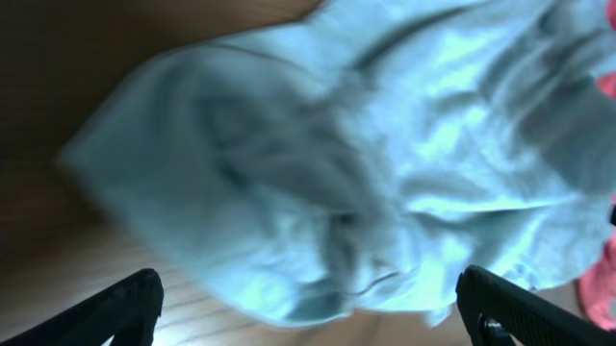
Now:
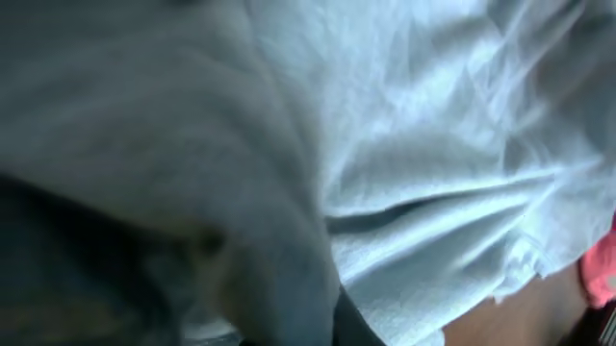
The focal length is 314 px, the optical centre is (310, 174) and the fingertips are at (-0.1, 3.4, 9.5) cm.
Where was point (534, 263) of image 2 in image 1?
[528, 277]
